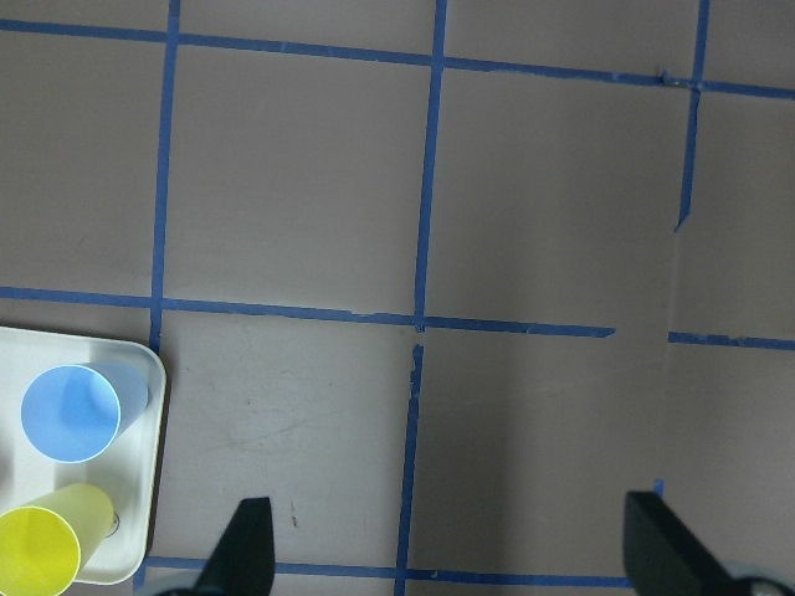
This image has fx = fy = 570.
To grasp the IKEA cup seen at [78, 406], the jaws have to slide left.
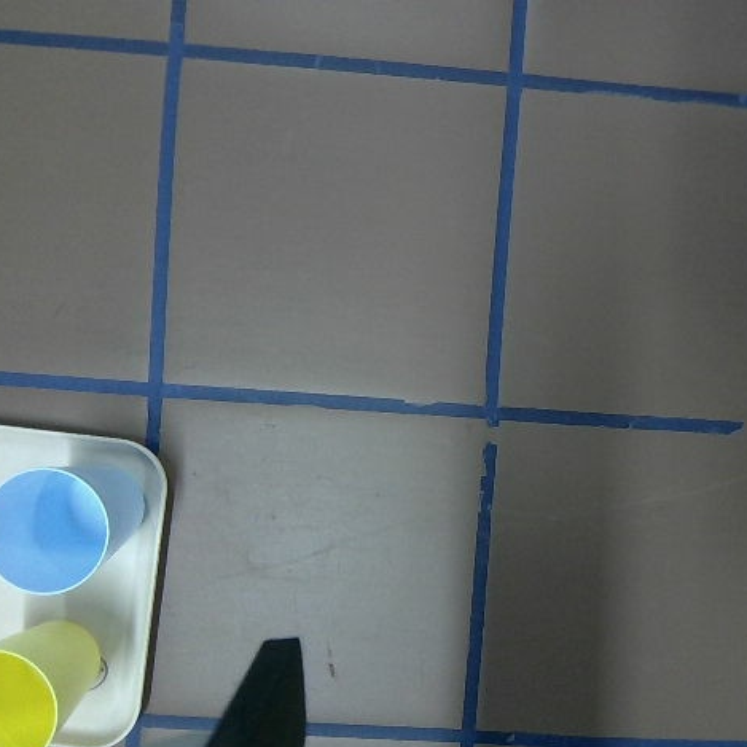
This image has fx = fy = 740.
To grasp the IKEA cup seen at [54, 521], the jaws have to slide left.
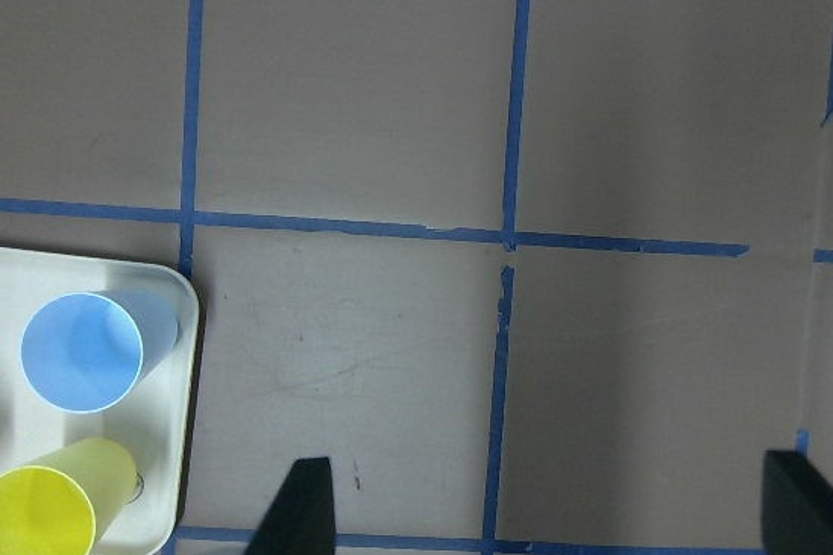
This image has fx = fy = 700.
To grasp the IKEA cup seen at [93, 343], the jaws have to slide left.
